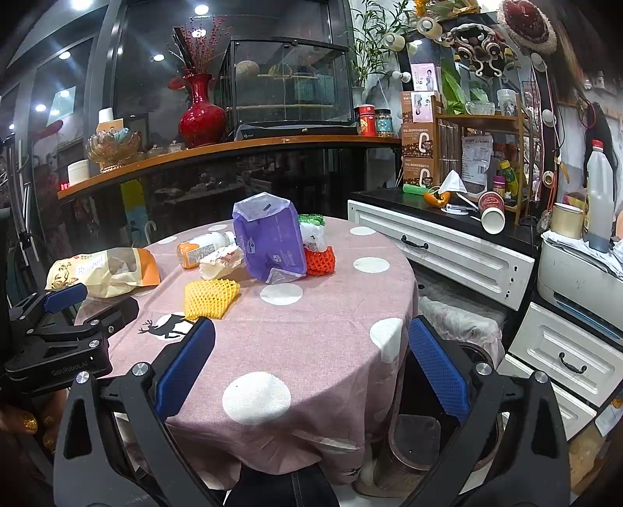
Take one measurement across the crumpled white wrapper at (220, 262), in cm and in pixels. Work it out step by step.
Actual span ≈ 4.6 cm
Opposite edges: (214, 251), (228, 274)
Span in the image = √((228 − 214)² + (274 − 251)²) = 27 px
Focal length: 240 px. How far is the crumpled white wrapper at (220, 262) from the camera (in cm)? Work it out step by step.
Distance from the camera = focal length × actual span / span in the image = 240 × 4.6 / 27 = 40.9 cm
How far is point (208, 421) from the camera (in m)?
0.174
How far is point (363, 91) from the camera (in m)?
1.172
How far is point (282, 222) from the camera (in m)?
0.348
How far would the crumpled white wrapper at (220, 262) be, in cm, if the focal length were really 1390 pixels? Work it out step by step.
Distance from the camera = focal length × actual span / span in the image = 1390 × 4.6 / 27 = 236.8 cm
